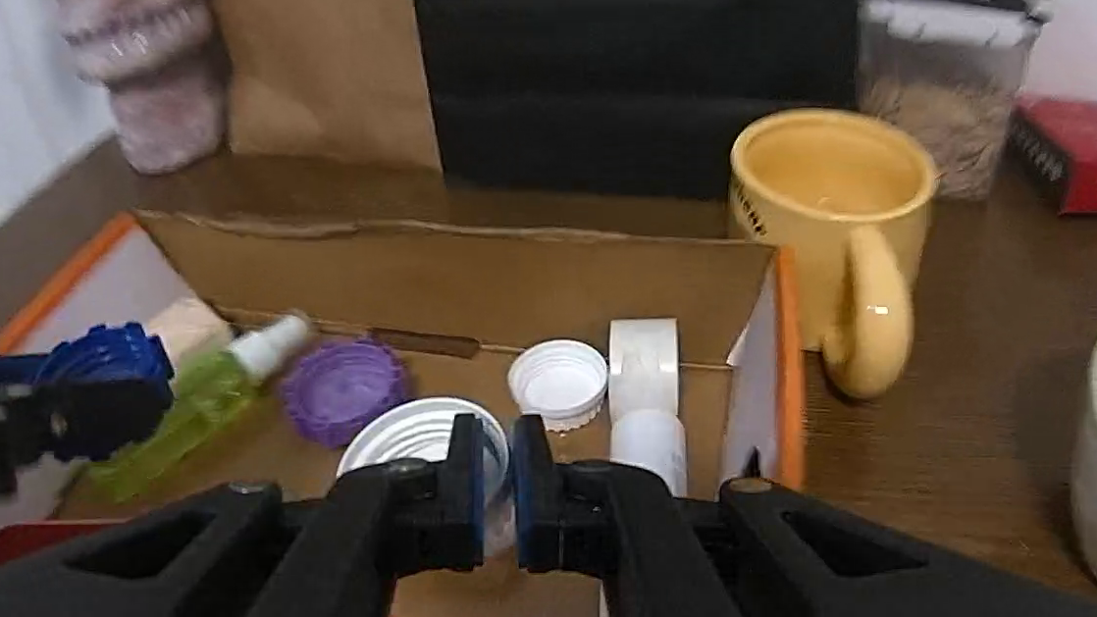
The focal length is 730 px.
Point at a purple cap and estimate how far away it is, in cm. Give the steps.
Position in the image: (345, 391)
Endpoints: (292, 423), (390, 351)
Apparent size = √((390 - 292)² + (423 - 351)²) = 122 px
Physical size ≈ 5.4 cm
Distance from the camera = focal length × physical size / apparent size = 730 × 5.4 / 122 = 32.3 cm
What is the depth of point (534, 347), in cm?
32.0
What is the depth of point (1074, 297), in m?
0.302
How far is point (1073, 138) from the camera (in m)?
0.352
